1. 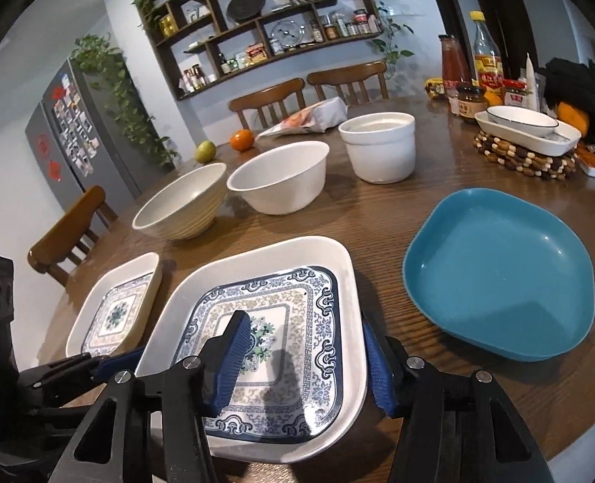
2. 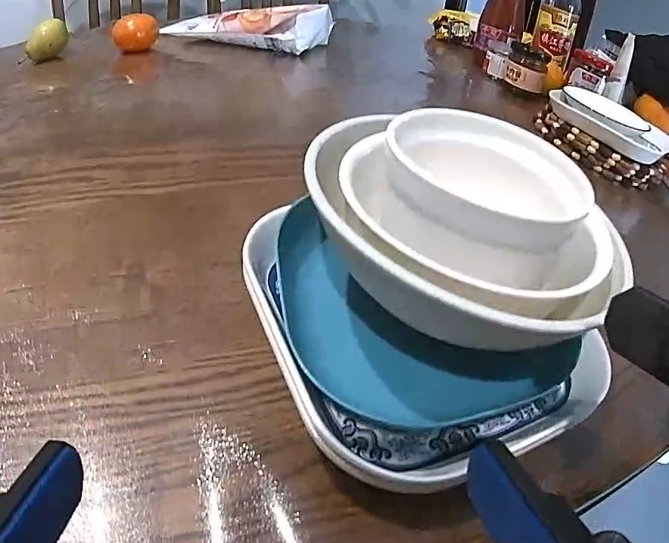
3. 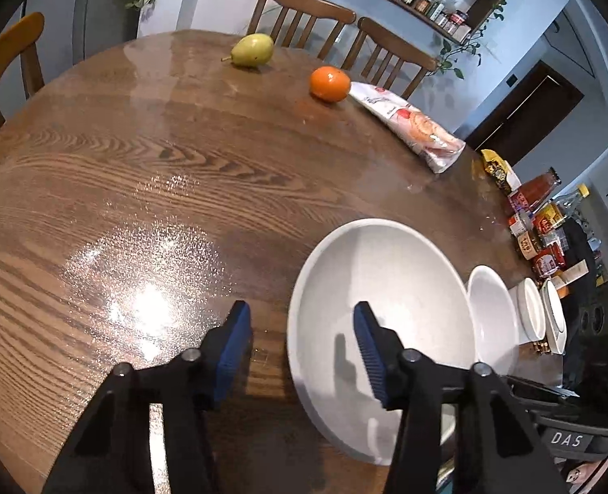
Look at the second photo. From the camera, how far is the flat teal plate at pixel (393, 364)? ~18.2 centimeters
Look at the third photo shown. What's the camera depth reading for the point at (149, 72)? ~22.4 centimeters
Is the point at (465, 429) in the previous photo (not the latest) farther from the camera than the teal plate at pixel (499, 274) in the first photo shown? Yep
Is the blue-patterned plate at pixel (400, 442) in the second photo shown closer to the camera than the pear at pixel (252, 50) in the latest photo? Yep
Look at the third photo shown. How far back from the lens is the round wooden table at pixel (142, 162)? ~16.7 centimeters
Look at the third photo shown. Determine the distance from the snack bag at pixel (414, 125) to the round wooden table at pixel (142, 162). ~36.2 centimeters
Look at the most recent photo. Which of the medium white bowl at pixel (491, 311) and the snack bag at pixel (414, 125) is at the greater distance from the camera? The snack bag
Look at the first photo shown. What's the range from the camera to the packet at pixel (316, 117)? ~44.4 centimeters
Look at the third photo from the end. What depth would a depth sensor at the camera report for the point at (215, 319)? ~16.7 centimeters
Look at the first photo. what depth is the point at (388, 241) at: ~18.1 centimeters
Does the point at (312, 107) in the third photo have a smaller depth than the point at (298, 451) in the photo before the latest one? Nope
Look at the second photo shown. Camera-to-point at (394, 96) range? ~47.0 centimeters
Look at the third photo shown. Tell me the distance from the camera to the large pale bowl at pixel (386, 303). ~17.0 centimeters
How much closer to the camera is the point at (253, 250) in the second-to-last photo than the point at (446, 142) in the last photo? 11.2 centimeters
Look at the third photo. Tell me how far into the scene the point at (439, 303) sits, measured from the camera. ~16.1 centimeters
